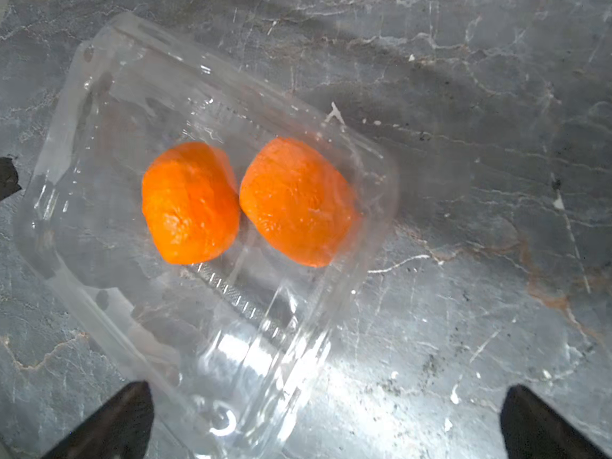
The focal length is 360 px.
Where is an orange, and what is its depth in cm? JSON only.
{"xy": [191, 205], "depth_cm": 17.6}
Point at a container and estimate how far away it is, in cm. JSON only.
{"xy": [219, 330], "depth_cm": 21.4}
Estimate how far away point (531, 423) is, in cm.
8.4
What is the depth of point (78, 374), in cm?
25.7
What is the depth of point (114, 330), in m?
0.246
